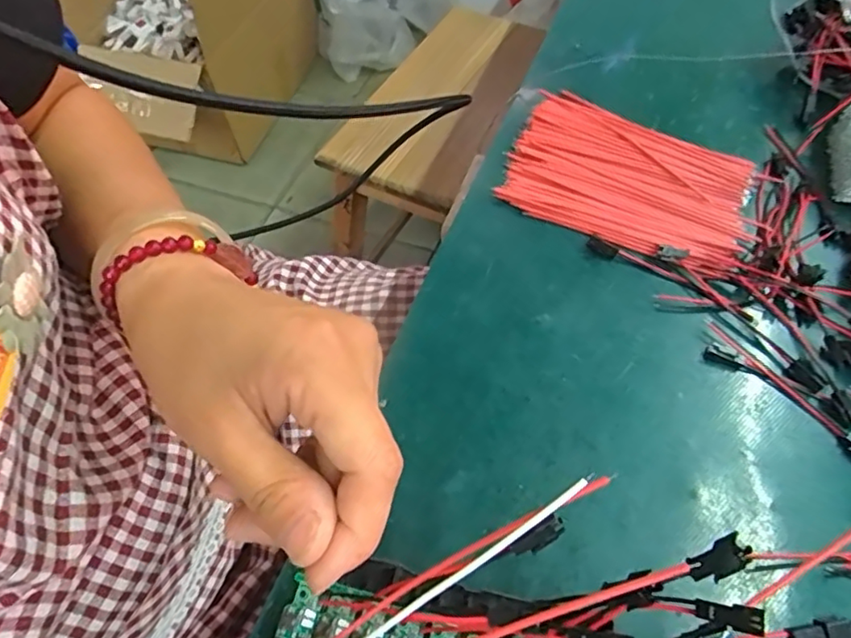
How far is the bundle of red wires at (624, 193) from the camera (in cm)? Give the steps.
Endpoints: (512, 146), (746, 235)
True size ≈ 16.0 cm
Apparent size = √((746 − 512)² + (235 − 146)²) = 250 px
Focal length ≈ 580 px
Depth = focal length × true size ÷ apparent size = 580 × 16.0 ÷ 250 = 37.1 cm
